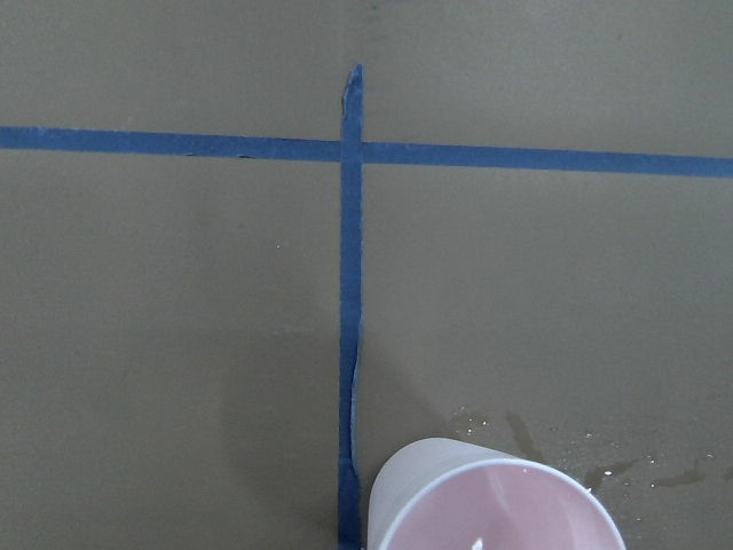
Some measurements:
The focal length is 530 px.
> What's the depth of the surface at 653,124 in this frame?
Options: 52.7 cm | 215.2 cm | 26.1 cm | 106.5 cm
26.1 cm
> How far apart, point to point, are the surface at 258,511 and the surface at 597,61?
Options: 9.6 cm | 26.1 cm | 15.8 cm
26.1 cm
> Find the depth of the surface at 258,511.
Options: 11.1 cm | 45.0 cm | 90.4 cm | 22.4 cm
22.4 cm
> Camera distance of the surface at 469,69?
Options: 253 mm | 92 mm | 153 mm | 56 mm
253 mm
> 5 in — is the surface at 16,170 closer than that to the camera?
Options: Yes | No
No
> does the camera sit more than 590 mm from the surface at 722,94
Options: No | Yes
No
